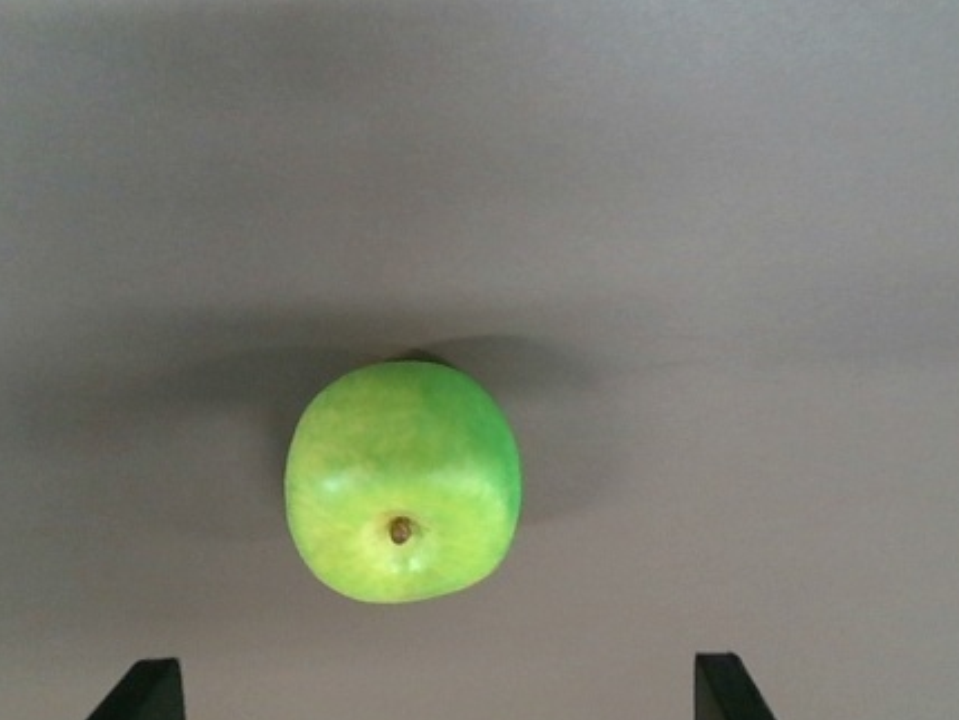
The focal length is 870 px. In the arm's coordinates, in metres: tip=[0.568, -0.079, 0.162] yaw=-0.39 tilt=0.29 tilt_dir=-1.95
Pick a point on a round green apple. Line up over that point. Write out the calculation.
Round green apple: at (405, 466)
Where the gripper would land: (458, 372)
Error right in the picture ≈ -0.016 m
Error up in the picture ≈ -0.016 m
Picture right, in the arm's axes = (cos(yaw), sin(yaw)) = (cos(-0.39), sin(-0.39)) = (0.925, -0.380)
Picture up, in the arm's axes = (-sin(yaw), cos(yaw)) = (0.380, 0.925)
Move = error right · picture right + error up · picture up = -0.016 · (0.925, -0.380) + (-0.016) · (0.380, 0.925) = (-0.021, -0.009) m
Goal = tip + move = (0.568, -0.079) + (-0.021, -0.009) = (0.547, -0.088) m
Length of the move = √((-0.021)² + (-0.009)²) = 0.023 m
Lined up to begin with (within 0.02 m)? 0.023 ≥ 0.02, so no
